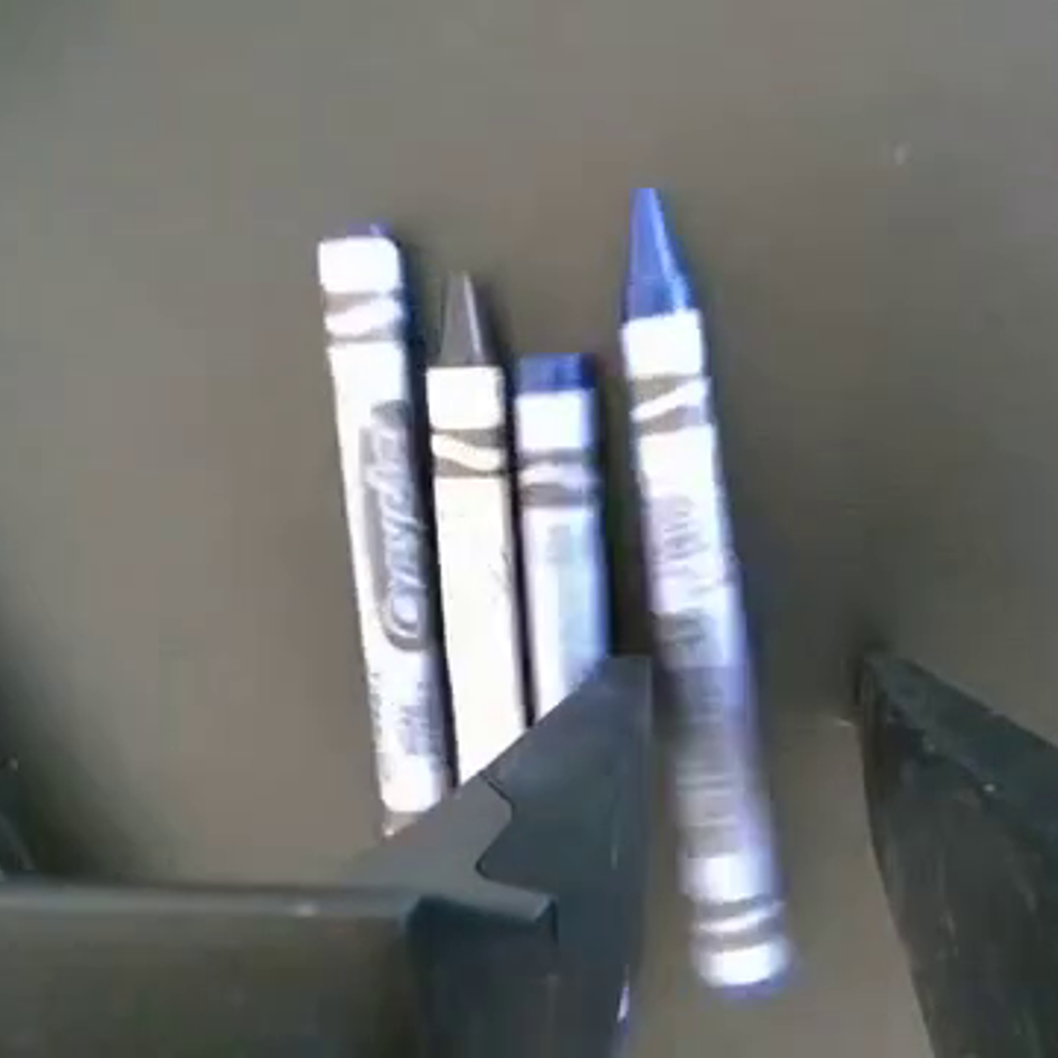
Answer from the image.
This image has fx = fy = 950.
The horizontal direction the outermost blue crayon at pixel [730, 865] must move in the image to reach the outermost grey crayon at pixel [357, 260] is left.
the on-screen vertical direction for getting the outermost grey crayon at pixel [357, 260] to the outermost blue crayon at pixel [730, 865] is down
